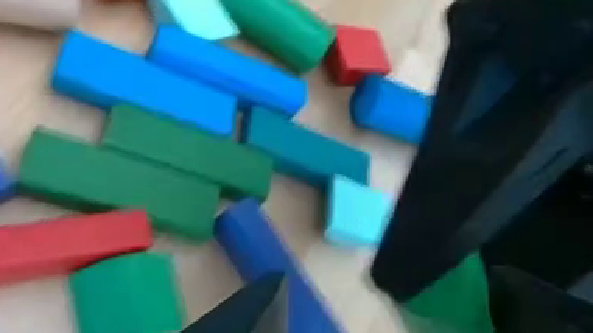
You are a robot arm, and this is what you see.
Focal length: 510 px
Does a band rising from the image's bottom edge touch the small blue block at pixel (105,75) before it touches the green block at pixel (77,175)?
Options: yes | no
no
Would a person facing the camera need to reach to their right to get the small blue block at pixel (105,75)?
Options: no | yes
yes
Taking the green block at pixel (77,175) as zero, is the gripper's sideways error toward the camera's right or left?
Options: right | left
right
